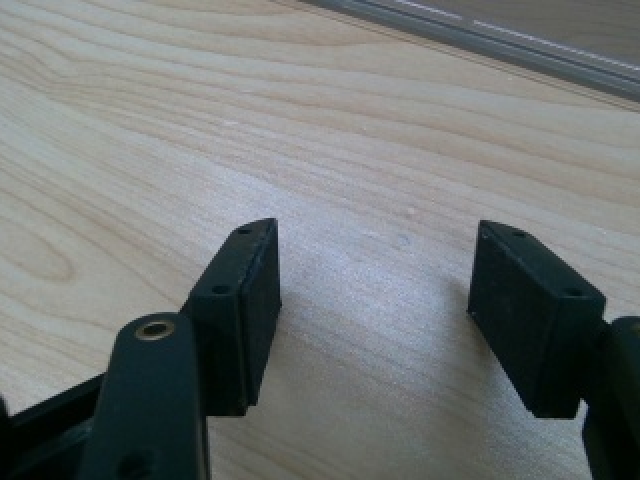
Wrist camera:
* **point (x=231, y=89) observed depth:** 15.0cm
* **measured depth of point (x=555, y=313):** 6.6cm
* **further back: point (x=173, y=339) or point (x=583, y=107):** point (x=583, y=107)
* **point (x=25, y=137) depth from viewpoint:** 14.2cm
* **point (x=295, y=375) depth value:** 10.2cm
* **distance from camera to point (x=405, y=319):** 10.8cm
* **d(point (x=25, y=137), point (x=555, y=313)):** 15.7cm
